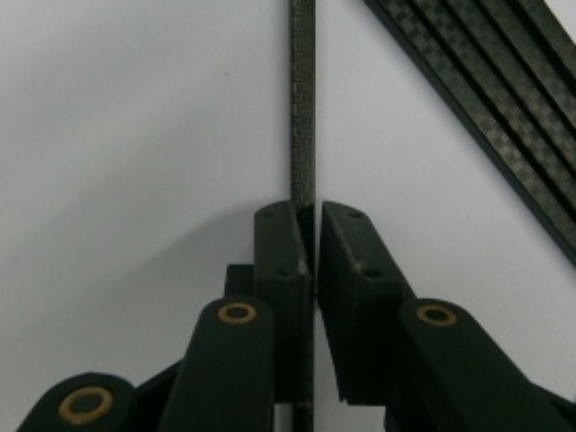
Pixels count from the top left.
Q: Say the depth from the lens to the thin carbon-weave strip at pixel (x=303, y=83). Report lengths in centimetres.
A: 10.9 centimetres
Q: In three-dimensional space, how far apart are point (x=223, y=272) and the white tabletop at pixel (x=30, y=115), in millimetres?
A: 59 millimetres
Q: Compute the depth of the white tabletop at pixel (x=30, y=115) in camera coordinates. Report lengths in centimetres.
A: 10.4 centimetres
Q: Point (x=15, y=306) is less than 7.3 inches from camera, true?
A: yes
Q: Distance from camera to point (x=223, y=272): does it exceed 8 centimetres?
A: yes
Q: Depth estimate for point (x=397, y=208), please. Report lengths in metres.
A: 0.115 metres
